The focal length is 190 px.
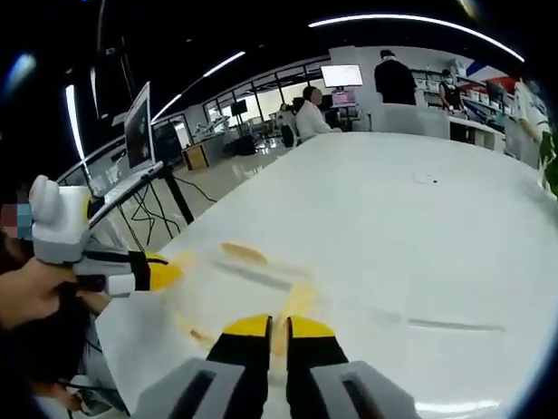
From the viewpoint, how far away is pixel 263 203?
400mm

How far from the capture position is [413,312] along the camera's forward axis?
129mm

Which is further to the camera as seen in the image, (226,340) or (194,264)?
(194,264)

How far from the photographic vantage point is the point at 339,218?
0.960 ft

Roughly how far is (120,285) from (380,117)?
1.08 metres

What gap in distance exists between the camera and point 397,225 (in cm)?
24.1

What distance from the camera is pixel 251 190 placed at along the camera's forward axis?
18.93 inches

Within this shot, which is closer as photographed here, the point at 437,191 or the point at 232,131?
the point at 437,191

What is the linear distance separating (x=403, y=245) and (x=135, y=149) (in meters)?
0.71

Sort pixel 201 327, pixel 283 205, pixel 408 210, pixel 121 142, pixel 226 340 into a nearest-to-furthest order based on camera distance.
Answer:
pixel 226 340 → pixel 201 327 → pixel 408 210 → pixel 283 205 → pixel 121 142

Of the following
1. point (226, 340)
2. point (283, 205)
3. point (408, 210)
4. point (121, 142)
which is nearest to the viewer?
point (226, 340)

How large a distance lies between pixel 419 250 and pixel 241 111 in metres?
4.55

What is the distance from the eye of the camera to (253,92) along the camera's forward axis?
4371mm

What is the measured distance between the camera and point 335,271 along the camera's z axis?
0.20 meters

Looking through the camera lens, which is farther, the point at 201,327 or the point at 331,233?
the point at 331,233

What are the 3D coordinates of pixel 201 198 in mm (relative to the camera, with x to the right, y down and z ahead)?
(-1124, -175, 2616)

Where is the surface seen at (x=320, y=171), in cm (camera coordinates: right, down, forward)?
(10.7, -9.8, 48.2)

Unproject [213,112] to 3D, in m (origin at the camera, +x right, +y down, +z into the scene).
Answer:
(-1.943, -2.926, 4.965)

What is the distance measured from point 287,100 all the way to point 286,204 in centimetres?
466.1

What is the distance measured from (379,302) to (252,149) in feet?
14.44

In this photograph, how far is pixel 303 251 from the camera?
0.813 feet

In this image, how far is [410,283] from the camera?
0.16 metres

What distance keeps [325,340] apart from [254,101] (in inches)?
210.76
